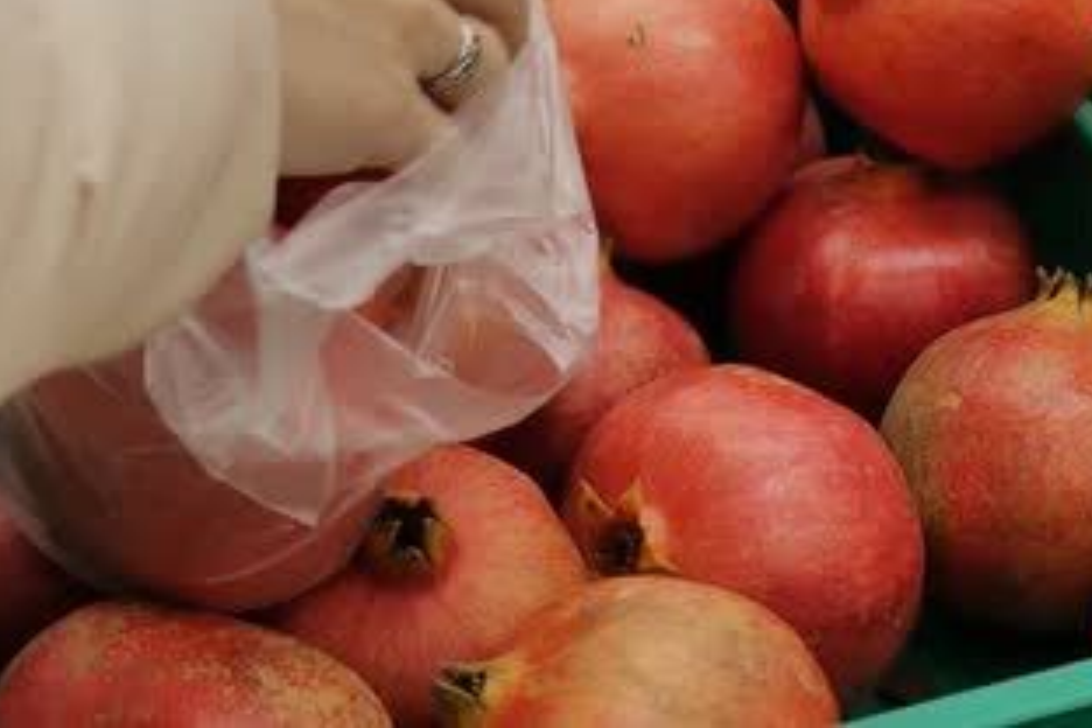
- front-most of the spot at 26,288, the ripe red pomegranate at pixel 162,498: The spot at 26,288.
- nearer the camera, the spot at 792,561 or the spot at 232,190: The spot at 232,190.
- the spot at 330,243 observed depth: 85.4 cm.
